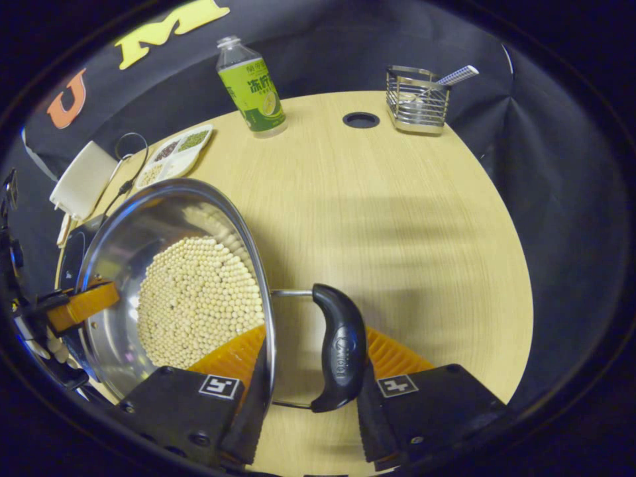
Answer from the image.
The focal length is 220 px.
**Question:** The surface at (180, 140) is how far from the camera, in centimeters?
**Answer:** 32.9 cm.

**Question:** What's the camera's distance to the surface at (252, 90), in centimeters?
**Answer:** 20.2 cm.

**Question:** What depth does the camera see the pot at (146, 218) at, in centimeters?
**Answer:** 17.6 cm.

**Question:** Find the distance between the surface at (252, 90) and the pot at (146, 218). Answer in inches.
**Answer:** 8.7 in.

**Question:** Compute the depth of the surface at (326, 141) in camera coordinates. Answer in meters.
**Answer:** 0.263 m.

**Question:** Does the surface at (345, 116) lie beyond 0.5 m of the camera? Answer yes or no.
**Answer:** No.

